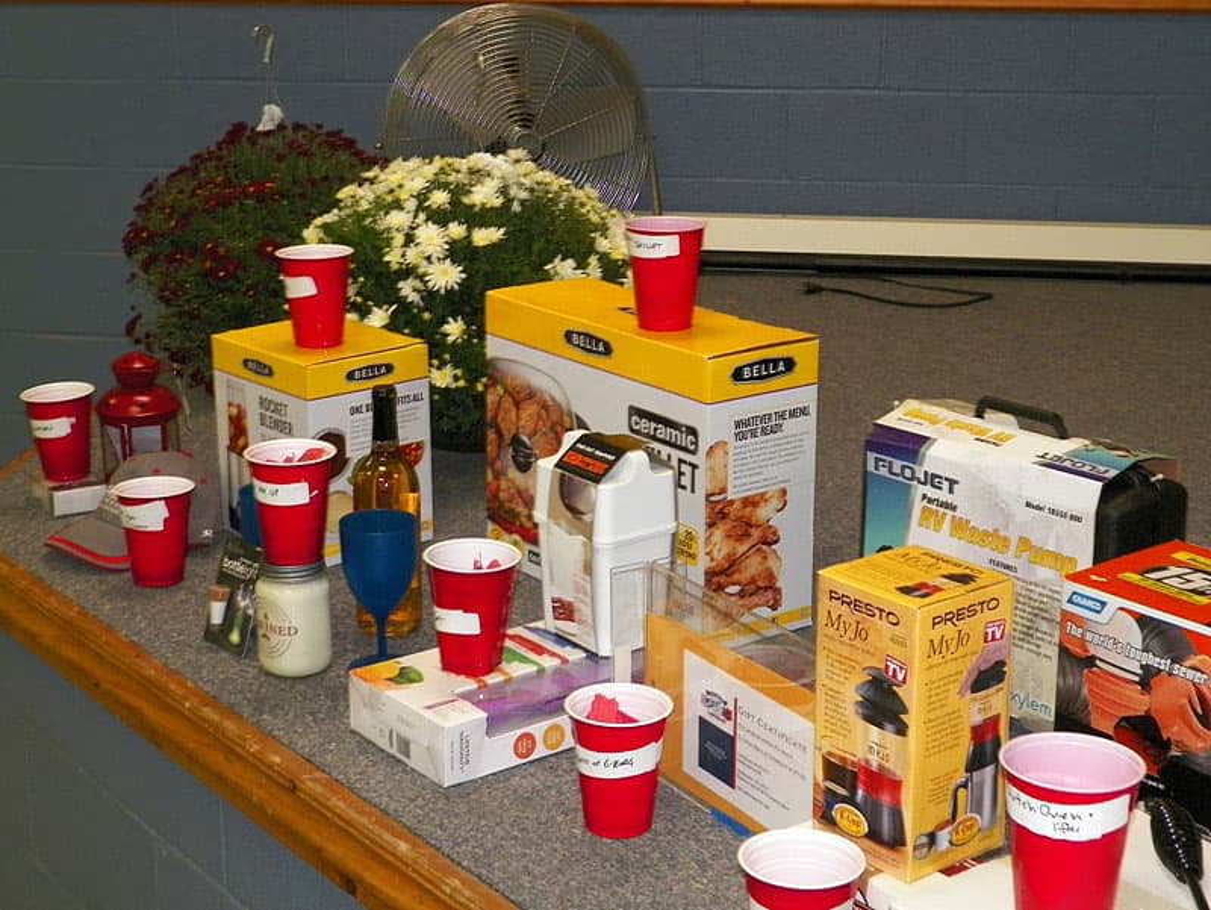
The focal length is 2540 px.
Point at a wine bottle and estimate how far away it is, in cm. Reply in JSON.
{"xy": [389, 494], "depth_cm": 265.8}
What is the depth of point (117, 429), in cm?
298.9
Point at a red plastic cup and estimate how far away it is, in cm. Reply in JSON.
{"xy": [618, 756], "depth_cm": 220.5}
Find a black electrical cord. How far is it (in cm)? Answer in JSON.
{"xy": [899, 300], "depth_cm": 419.5}
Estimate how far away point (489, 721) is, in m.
2.339
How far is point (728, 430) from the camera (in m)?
2.516
